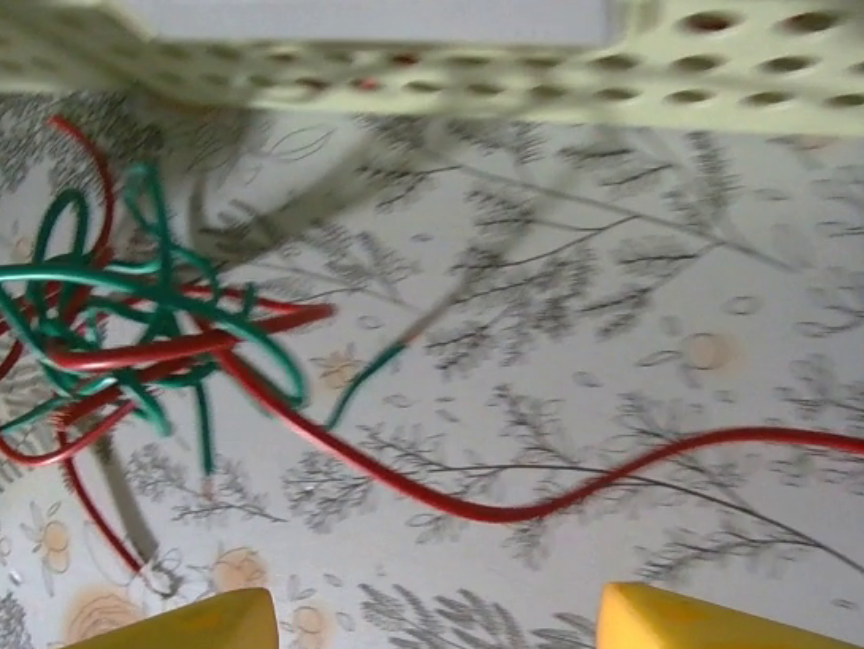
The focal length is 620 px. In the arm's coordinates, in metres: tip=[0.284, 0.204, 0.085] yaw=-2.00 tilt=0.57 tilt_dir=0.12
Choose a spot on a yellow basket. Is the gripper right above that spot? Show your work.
Yellow basket: at (839, 67)
Spot straight below the gripper: (521, 528)
Gap right in the image ≈ 0.064 m
Gap up in the image ≈ 0.089 m
Image right, in the arm's axes = (cos(yaw), sin(yaw)) = (cos(-2.00), sin(-2.00)) = (-0.416, -0.909)
Image up, in the arm's axes = (-sin(yaw), cos(yaw)) = (0.909, -0.416)
Move = gap right * image right + gap up * image up = 0.064 * (-0.416, -0.909) + 0.089 * (0.909, -0.416) = (0.054, -0.095) m
Target = tip + move = (0.284, 0.204) + (0.054, -0.095) = (0.338, 0.109) m
Distance to move = sqrt(0.054^2 + (-0.095)^2) = 0.109 m
Lined up (within 0.02 m)? 0.109 >= 0.02, so no
